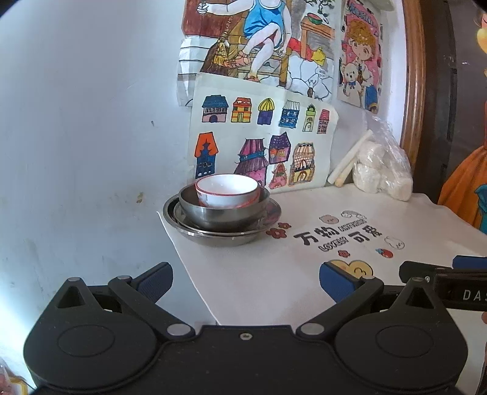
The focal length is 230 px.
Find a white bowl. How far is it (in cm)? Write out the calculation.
Location: (227, 196)
Edge pixels: (196, 191), (259, 191)
Size in pixels = 259 - 196 = 63 px
True size ≈ 8.4 cm
Depth = focal length · true size / size in pixels = 230 · 8.4 / 63 = 30.7 cm
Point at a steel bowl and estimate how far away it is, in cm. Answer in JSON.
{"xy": [215, 220], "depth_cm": 27.7}
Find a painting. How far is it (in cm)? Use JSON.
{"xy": [274, 43], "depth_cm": 35.5}
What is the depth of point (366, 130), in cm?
60.3
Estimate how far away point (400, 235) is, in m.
0.37
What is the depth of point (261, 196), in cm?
31.5
